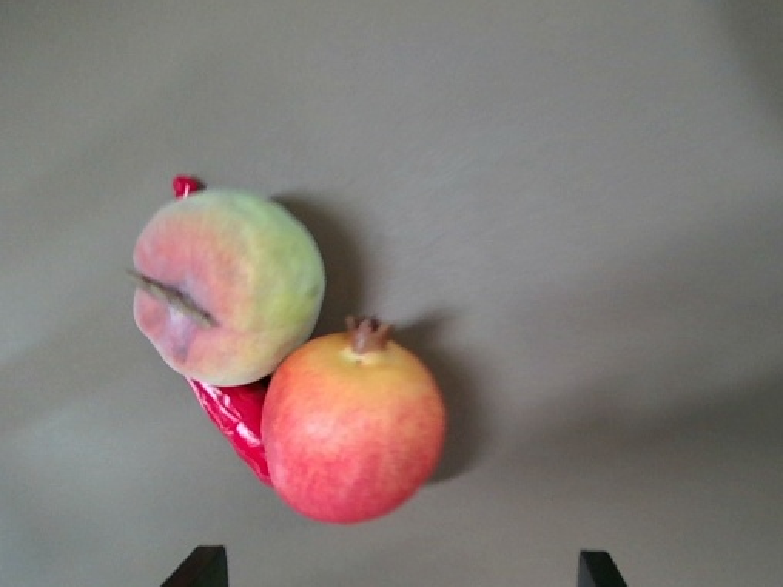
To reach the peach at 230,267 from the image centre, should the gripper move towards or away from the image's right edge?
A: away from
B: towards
A: away from
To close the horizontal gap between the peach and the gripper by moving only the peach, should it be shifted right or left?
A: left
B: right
B: right
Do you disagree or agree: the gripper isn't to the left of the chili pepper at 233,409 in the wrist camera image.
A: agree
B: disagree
A: agree
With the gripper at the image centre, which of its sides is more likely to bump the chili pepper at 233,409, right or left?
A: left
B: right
A: left
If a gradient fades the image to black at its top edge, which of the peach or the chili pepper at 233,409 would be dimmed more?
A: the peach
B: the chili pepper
A: the peach
